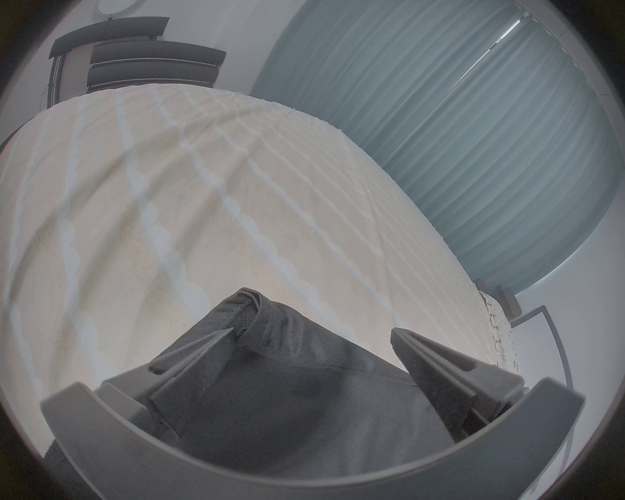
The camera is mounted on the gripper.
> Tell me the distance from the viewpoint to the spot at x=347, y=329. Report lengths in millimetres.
149mm.
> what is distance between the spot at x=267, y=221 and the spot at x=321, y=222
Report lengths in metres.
0.080m.
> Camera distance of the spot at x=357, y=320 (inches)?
6.4in.
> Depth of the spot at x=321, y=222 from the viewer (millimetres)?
223mm.
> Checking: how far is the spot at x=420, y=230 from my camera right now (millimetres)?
571mm.
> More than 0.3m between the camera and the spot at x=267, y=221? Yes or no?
No.
